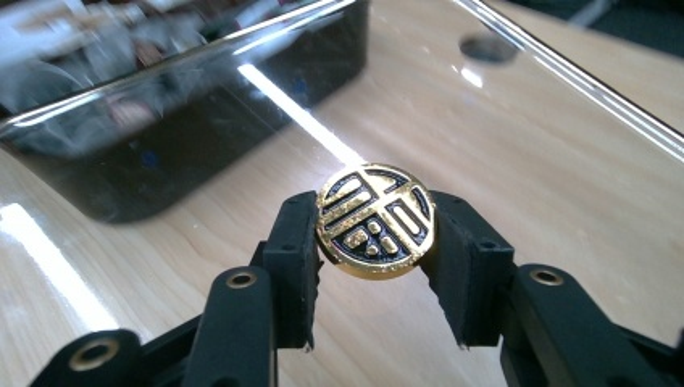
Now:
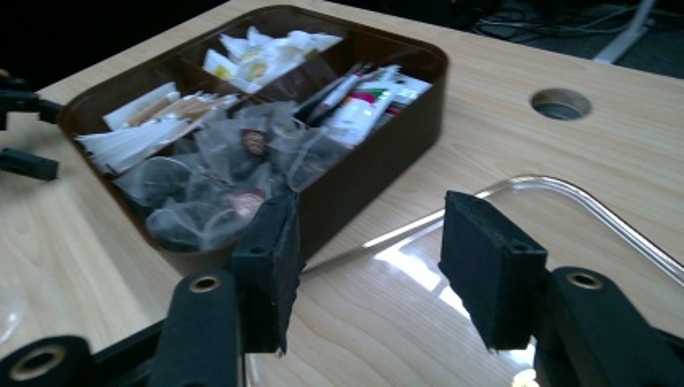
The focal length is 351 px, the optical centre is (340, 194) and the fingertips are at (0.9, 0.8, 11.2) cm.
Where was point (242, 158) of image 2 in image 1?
[133, 69]
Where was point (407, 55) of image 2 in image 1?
out of view
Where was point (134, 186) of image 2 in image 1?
[6, 92]
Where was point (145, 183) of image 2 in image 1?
[19, 89]
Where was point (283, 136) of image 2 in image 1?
[182, 51]
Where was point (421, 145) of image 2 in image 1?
[342, 77]
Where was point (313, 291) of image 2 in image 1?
[205, 214]
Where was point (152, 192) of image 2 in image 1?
[26, 100]
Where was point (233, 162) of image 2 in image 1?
[122, 72]
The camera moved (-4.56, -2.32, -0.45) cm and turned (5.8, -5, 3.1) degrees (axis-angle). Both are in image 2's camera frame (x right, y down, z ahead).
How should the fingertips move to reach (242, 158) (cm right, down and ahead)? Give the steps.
Match in image 1: (133, 69)
Lens distortion: small
With the camera's turn undone = (133, 69) rotated by (-5.8, 5, -3.1) degrees = (172, 122)
Parallax in x = 172 - 242 = -70 px
Pixels from centre = 172 - 340 = -168 px
Depth = (focal length * move right - pixels from centre * move ahead) / parallax = (351 * (-4.56) - (-168) * (-0.45)) / (-70) = (-1600.56 - 75.6) / (-70) = -1676.16 / (-70) = 23.9 cm
Right of the camera = (x - centre x) * depth / focal length = (242 - 340) * 23.9 / 351 = -6.7 cm
Down from the camera = (y - centre y) * depth / focal length = (158 - 194) * 23.9 / 351 = -2.5 cm
From the fingertips = (right, down, depth) - fingertips = (-6.7, -2.5, 23.9) - (0.9, 0.8, 11.2) = (-7.6, -3.3, 12.7) cm
Between the fingers? no
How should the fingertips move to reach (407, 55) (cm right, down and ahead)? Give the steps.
Match in image 1: out of view, so can't triangulate
Depth by eye ≈ 30.6 cm
Right of the camera = (x - centre x) * depth / focal length = (407 - 340) * 30.6 / 351 = 5.8 cm
Down from the camera = (y - centre y) * depth / focal length = (55 - 194) * 30.6 / 351 = -12.1 cm
From the fingertips = (right, down, depth) - fingertips = (5.8, -12.1, 30.6) - (0.9, 0.8, 11.2) = (4.9, -12.9, 19.4) cm
Between the fingers? no
